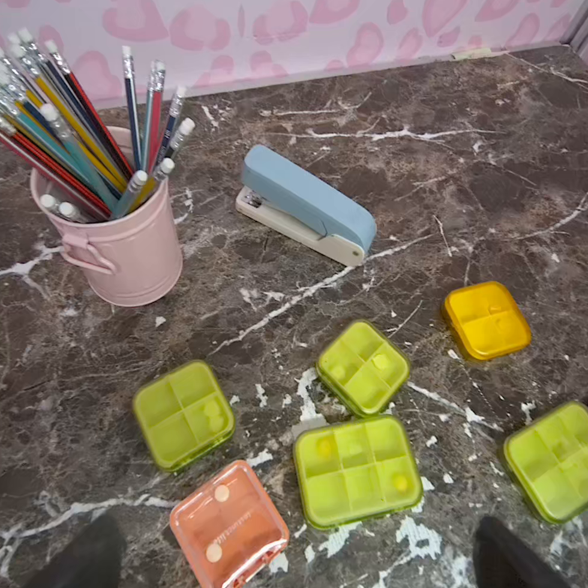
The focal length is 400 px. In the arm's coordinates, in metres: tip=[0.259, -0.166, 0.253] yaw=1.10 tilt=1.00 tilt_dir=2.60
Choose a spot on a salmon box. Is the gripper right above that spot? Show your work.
Salmon box: pixel (227, 528)
Spot straight below the gripper: (259, 552)
Offset right in the picture ≈ -0.024 m
Offset up in the picture ≈ 0.014 m
Picture right, in the arm's axes = (cos(yaw), sin(yaw)) = (cos(1.10), sin(1.10)) = (0.454, 0.891)
Picture up, in the arm's axes = (-sin(yaw), cos(yaw)) = (-0.891, 0.454)
Move = offset right · picture right + offset up · picture up = -0.024 · (0.454, 0.891) + 0.014 · (-0.891, 0.454) = (-0.023, -0.015) m
Target = tip + move = (0.259, -0.166) + (-0.023, -0.015) = (0.236, -0.181) m
Distance to move = √((-0.023)² + (-0.015)²) = 0.027 m
Lined up (within 0.02 m)? 0.027 ≥ 0.02, so no
